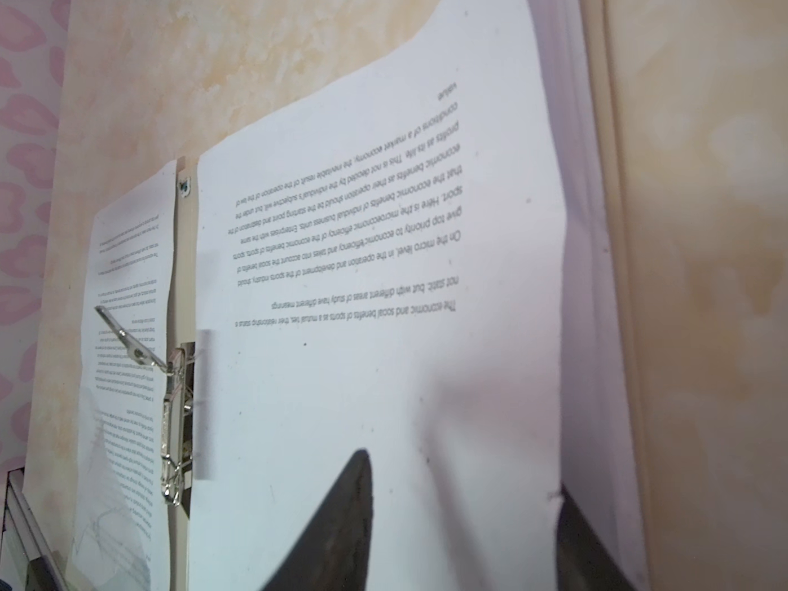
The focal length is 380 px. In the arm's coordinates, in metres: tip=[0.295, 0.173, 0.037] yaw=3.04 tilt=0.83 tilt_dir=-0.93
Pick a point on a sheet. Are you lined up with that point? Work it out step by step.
Sheet: at (121, 512)
Going straight down, the gripper lands at: (490, 439)
Error right in the image ≈ -0.315 m
Error up in the image ≈ -0.108 m
Image right, in the arm's axes = (cos(yaw), sin(yaw)) = (cos(3.04), sin(3.04)) = (-0.995, 0.101)
Image up, in the arm's axes = (-sin(yaw), cos(yaw)) = (-0.101, -0.995)
Move = error right × image right + error up × image up = -0.315 × (-0.995, 0.101) + (-0.108) × (-0.101, -0.995) = (0.324, 0.076) m
Target = tip + move = (0.295, 0.173) + (0.324, 0.076) = (0.619, 0.249) m
Distance to move = √(0.324² + 0.076²) = 0.333 m
Lined up (within 0.02 m)? 0.333 ≥ 0.02, so no
